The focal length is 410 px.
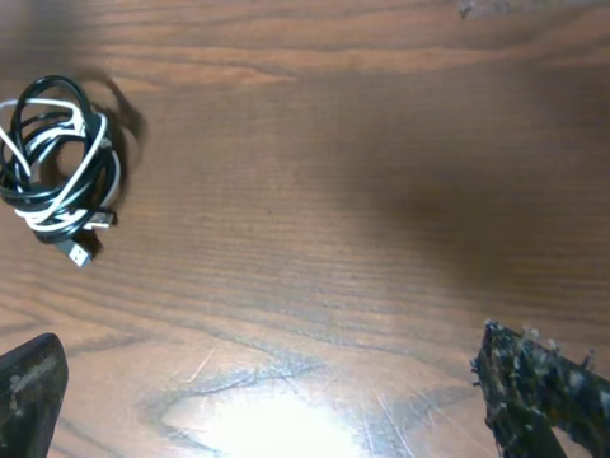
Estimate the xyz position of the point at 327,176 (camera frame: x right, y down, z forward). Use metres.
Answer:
(0.013, -0.033, 0.259)

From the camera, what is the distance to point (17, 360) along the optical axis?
74mm

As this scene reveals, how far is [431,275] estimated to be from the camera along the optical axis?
0.234 m

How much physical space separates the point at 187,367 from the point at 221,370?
2.3 cm

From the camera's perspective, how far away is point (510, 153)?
0.787 feet

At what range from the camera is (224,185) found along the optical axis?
0.272 metres

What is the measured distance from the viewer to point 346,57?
0.896ft

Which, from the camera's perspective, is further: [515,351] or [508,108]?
[508,108]

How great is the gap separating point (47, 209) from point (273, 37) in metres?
0.194

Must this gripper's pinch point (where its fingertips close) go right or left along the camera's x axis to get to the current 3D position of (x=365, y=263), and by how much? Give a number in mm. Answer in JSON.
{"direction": "right", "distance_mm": 44}

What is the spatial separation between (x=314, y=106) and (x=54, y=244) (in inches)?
8.47

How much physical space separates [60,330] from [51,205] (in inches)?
3.51

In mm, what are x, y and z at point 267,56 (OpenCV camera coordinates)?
(-27, -121, 286)

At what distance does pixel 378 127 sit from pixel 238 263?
0.121 m

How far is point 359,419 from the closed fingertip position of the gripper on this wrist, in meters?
0.153

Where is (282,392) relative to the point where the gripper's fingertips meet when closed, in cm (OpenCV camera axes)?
(-0.3, 5.9, 14.2)

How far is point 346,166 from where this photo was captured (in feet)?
0.845

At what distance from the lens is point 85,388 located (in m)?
0.260

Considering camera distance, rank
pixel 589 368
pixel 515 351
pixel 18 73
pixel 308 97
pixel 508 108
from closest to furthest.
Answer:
pixel 515 351, pixel 589 368, pixel 508 108, pixel 308 97, pixel 18 73

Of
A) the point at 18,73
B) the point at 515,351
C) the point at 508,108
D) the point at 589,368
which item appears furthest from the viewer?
the point at 18,73

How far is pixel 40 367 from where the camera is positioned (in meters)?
0.079

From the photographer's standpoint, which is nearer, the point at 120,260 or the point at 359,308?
the point at 359,308

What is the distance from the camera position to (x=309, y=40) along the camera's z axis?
0.282 m

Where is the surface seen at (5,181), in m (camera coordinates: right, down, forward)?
(-0.220, -0.035, 0.281)

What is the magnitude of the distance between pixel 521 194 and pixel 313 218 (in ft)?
0.375

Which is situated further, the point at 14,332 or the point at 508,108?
the point at 14,332

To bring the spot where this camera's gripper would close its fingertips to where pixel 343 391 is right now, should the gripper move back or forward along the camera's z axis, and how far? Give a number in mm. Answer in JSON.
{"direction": "forward", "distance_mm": 136}
